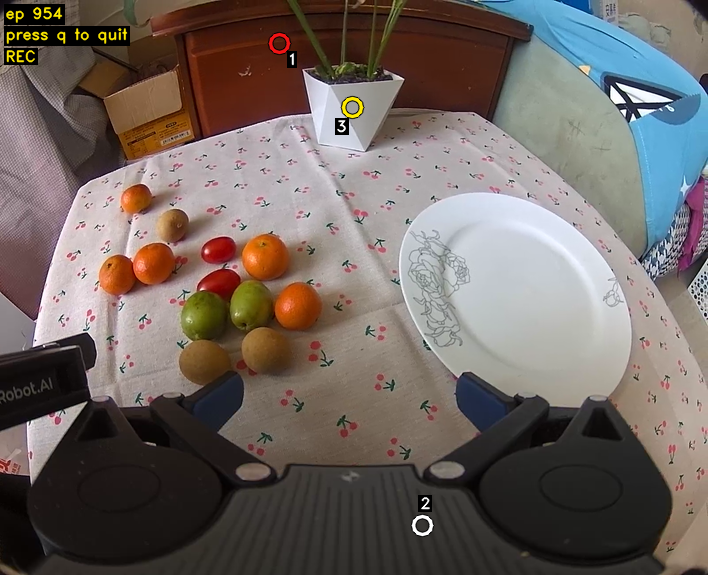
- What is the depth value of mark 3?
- 28.8 cm
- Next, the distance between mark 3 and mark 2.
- 33.3 cm
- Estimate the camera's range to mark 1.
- 27.9 cm
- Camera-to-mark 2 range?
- 4.3 cm
